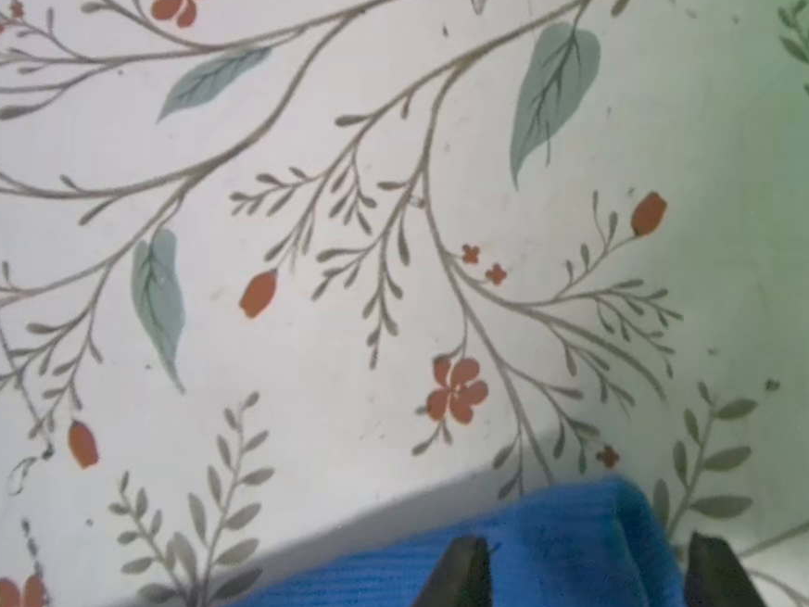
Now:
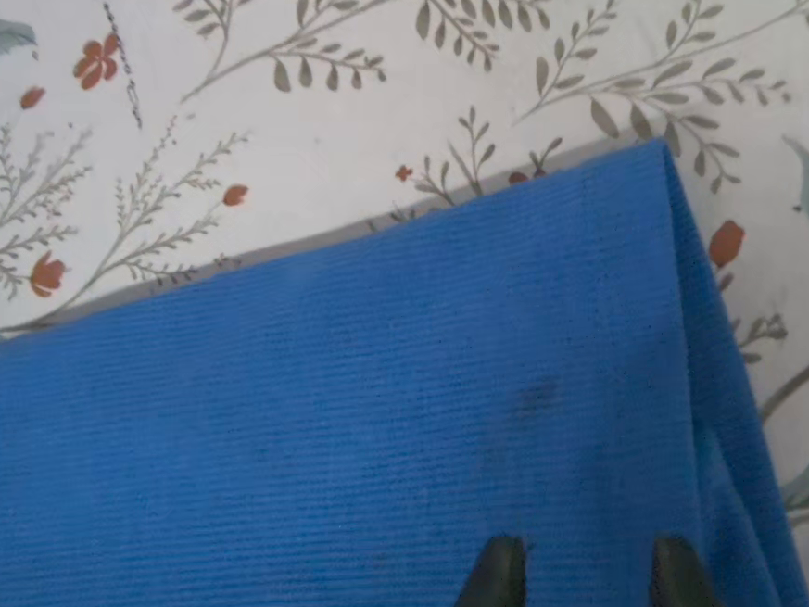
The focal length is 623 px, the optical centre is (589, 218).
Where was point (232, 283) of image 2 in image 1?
out of view
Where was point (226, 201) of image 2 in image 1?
out of view
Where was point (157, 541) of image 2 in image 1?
out of view
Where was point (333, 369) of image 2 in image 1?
out of view
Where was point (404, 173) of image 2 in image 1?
out of view
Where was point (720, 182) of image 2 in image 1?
out of view
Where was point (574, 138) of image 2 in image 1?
out of view
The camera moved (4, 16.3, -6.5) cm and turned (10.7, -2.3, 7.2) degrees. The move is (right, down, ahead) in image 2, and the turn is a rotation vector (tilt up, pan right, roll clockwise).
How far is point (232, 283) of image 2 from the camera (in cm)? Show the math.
In image 1: out of view, so can't triangulate
Depth by eye ~ 14.4 cm
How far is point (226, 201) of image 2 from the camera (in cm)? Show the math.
In image 1: out of view, so can't triangulate
Depth by eye ~ 16.4 cm
